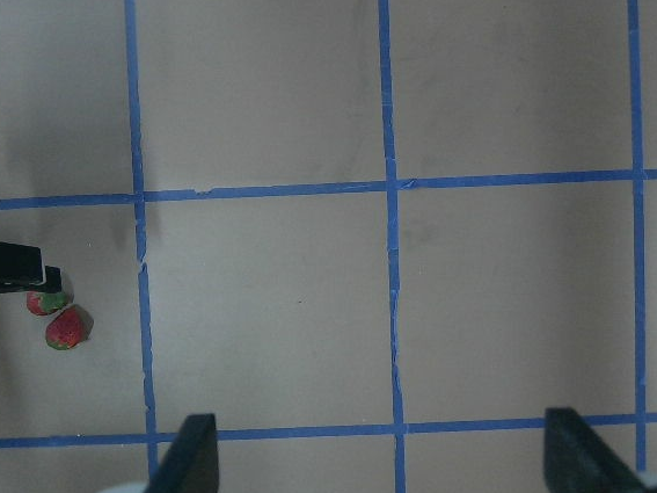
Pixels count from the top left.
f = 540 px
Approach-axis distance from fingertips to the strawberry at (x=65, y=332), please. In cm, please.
Approximately 33.3 centimetres.

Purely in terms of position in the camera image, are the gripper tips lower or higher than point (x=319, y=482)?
In the camera image, the gripper tips appear higher than point (x=319, y=482).

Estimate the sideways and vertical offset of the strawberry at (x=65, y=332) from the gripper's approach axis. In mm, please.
Go 269 millimetres left and 73 millimetres down.

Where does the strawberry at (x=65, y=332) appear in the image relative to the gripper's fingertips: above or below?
In the image, the strawberry at (x=65, y=332) is above the gripper's fingertips.

